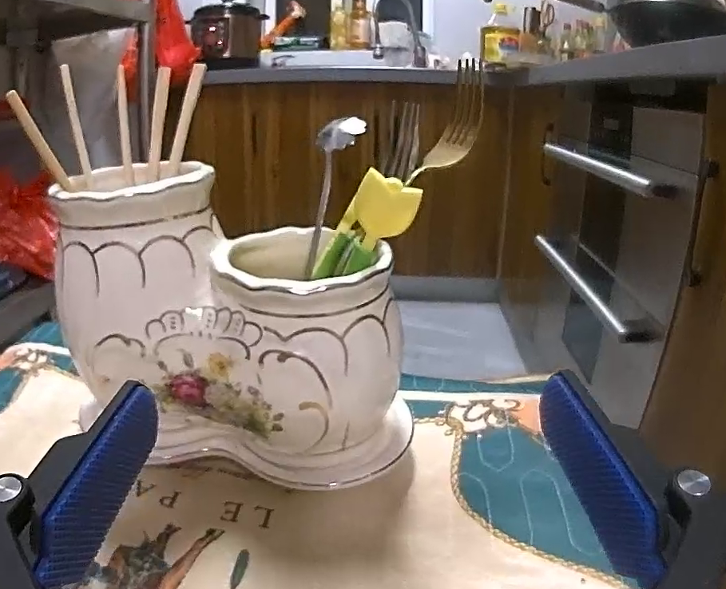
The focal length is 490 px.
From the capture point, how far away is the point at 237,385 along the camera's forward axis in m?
0.203

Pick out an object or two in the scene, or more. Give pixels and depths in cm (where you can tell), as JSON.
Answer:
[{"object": "yellow-tipped utensils", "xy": [382, 215], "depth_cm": 18.7}, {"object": "gold fork", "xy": [450, 134]}, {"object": "holder", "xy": [229, 327], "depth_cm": 20.0}]

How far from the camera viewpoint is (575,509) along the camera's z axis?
215mm

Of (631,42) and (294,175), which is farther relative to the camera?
(294,175)

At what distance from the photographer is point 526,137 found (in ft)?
4.257

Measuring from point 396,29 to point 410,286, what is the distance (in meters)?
1.072

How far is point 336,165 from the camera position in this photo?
1559 millimetres

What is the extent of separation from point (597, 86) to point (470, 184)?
775 millimetres

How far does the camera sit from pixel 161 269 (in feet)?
0.641

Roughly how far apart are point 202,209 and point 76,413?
17.3 centimetres

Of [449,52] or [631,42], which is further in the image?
[449,52]

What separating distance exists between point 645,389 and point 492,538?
1.765ft

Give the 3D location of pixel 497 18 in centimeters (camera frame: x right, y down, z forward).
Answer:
(56.6, -112.0, 174.1)

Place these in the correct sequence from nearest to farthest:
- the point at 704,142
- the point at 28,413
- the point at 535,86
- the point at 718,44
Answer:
the point at 28,413, the point at 718,44, the point at 704,142, the point at 535,86

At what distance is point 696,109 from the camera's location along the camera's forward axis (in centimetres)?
48.0

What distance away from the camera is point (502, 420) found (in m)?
0.287

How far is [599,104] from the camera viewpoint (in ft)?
2.535

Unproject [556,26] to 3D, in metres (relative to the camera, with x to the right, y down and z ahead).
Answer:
(0.753, -1.007, 1.579)
